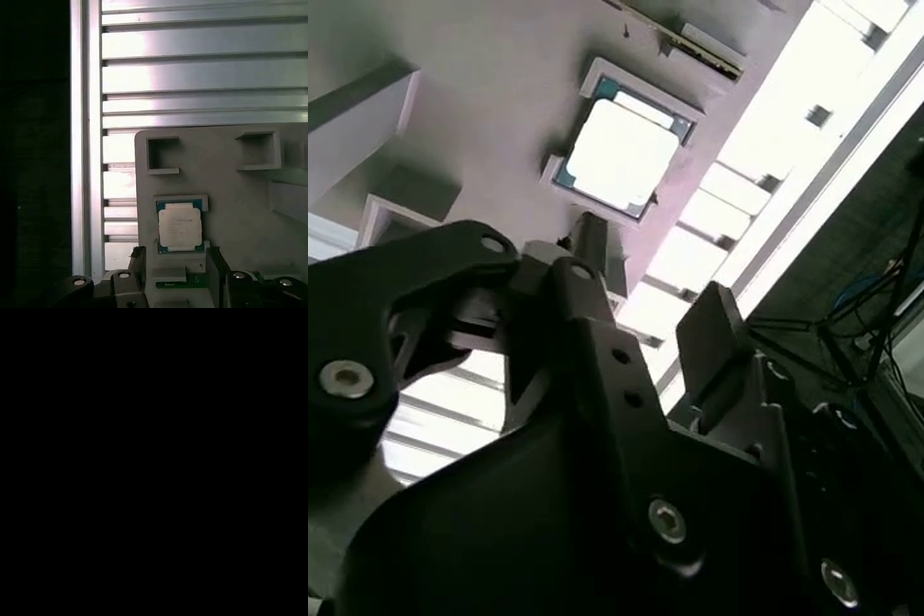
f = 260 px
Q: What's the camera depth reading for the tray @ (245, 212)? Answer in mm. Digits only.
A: 266
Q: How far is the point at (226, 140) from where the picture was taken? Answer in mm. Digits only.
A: 270
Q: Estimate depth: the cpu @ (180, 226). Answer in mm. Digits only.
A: 255
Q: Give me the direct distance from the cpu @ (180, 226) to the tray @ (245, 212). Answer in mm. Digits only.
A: 72
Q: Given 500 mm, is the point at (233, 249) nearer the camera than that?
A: yes
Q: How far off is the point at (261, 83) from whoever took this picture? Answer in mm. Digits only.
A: 275
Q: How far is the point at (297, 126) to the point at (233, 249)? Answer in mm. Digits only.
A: 147
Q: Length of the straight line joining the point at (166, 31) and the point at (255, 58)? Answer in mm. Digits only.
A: 103
